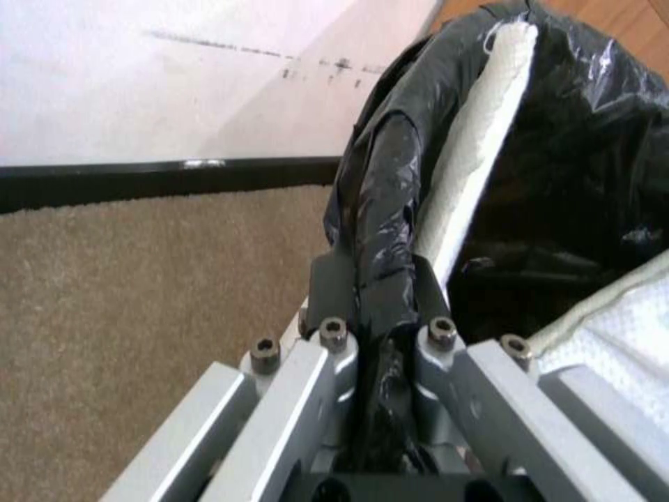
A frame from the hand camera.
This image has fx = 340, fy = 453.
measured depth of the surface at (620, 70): 15.0 cm
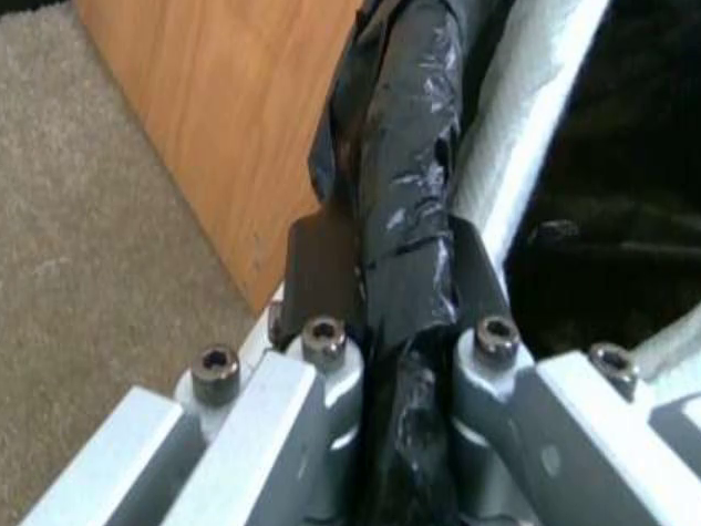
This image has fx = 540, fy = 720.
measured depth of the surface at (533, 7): 12.7 cm
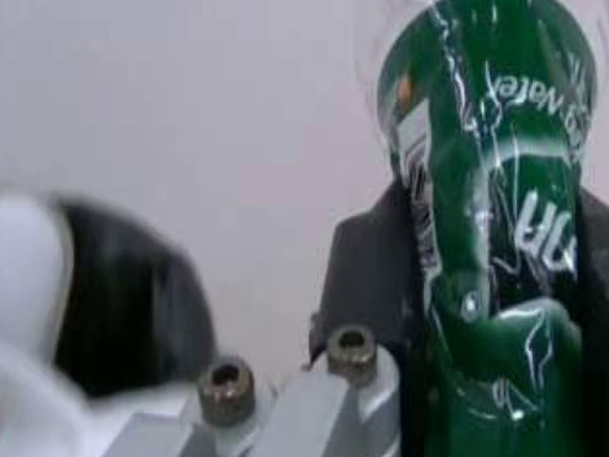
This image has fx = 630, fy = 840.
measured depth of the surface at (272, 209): 64.8 cm
